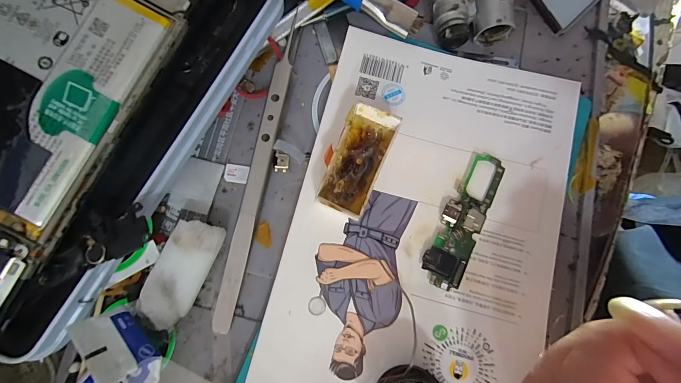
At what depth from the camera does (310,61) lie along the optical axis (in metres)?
0.168

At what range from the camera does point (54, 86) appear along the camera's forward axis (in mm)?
116

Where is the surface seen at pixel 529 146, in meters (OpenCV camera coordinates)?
(0.091, -0.022, 0.149)

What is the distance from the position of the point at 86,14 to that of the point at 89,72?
0.075 ft

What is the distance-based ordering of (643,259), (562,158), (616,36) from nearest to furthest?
(562,158), (616,36), (643,259)

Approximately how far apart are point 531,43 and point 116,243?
0.728 ft

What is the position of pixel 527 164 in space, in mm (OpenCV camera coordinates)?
(89, -13, 147)

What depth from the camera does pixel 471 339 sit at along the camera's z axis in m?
0.132

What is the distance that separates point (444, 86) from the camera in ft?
0.513

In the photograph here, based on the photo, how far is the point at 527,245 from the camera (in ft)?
0.464

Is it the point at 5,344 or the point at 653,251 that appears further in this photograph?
the point at 653,251

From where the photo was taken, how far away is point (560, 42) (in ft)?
0.557

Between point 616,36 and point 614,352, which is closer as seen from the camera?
point 614,352

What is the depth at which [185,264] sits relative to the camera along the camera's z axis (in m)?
0.136

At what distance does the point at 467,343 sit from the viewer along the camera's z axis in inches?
5.18

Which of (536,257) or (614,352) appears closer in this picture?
(614,352)

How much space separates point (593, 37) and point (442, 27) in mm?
86

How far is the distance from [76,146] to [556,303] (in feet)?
0.699

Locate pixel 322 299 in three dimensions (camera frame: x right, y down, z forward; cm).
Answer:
(-0.8, 4.8, 13.7)

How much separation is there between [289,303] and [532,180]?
12.5 cm

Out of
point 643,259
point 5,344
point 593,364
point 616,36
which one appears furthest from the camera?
point 643,259

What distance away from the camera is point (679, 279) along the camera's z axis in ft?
0.770

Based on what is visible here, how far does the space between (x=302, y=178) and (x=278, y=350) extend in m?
0.078
